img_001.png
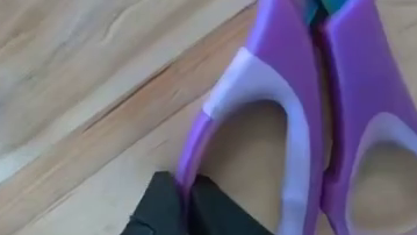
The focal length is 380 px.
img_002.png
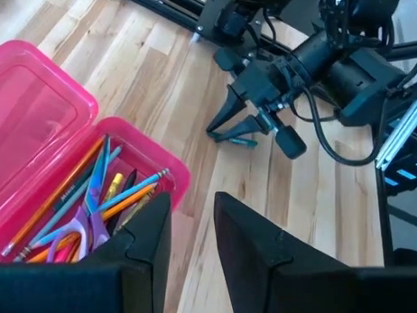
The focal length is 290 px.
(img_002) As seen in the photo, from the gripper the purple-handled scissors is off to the left.
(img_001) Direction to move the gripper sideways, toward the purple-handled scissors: right.
